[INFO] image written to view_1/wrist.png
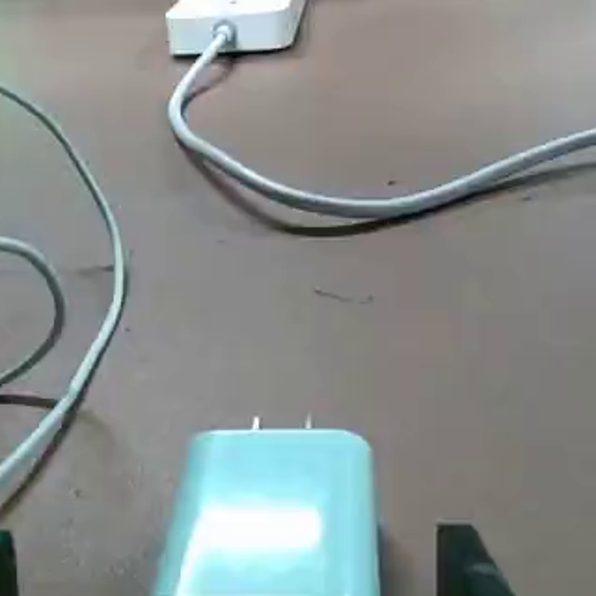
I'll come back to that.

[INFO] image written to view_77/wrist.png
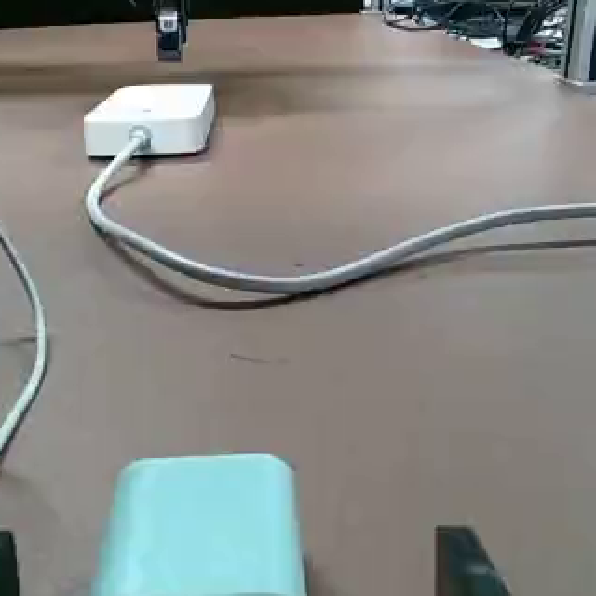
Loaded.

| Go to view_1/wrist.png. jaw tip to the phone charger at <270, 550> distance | 2.7 cm |
